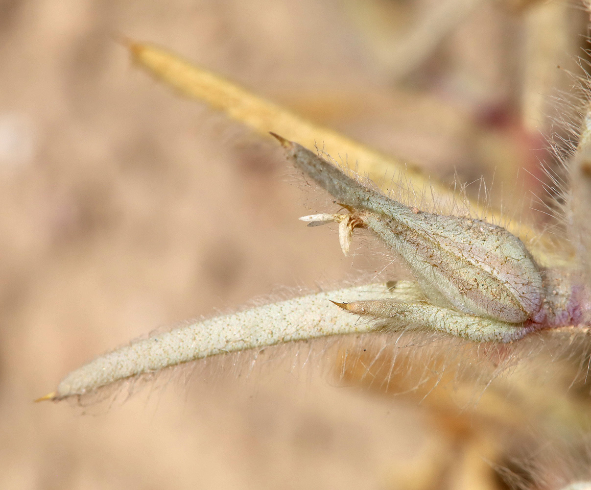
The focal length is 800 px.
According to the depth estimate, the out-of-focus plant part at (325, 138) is 2.9 centimetres from the camera.
